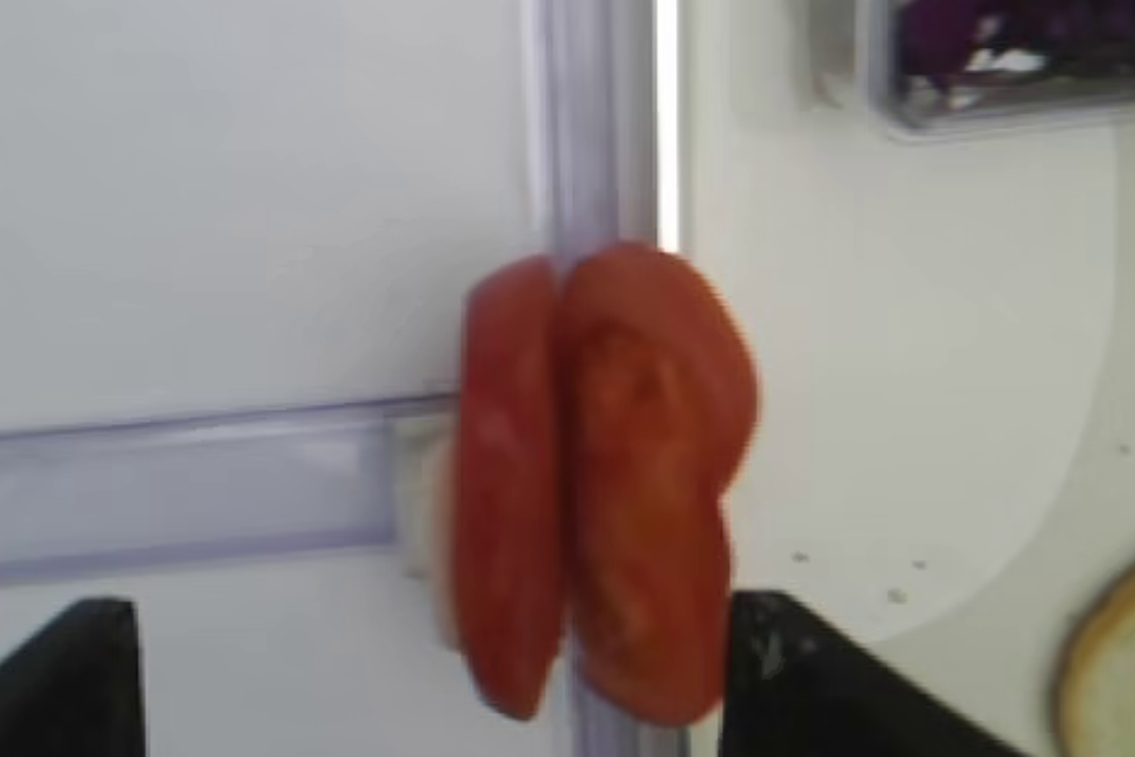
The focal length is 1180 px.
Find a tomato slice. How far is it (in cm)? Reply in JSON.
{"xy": [505, 547], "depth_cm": 19.7}
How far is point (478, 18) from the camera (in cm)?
23.9
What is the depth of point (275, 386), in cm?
25.7
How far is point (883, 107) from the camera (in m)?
0.209
